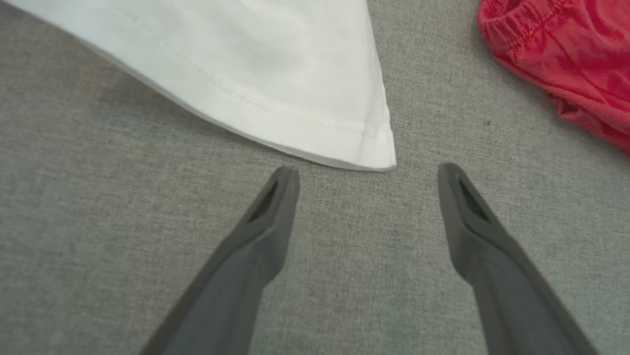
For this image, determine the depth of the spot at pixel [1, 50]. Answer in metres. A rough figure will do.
about 0.14 metres
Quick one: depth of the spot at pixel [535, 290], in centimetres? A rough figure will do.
about 7 centimetres
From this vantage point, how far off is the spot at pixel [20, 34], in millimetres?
about 140 millimetres
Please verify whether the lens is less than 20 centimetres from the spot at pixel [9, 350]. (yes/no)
yes
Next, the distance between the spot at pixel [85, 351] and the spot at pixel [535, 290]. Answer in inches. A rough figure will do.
about 5 inches
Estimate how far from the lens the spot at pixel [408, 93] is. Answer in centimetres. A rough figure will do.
about 16 centimetres
